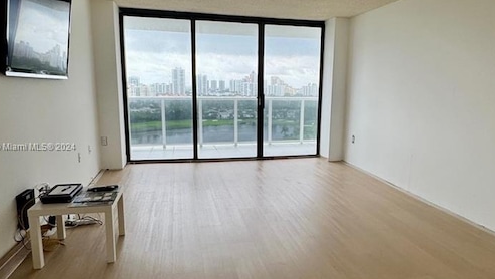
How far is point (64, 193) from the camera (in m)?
2.213
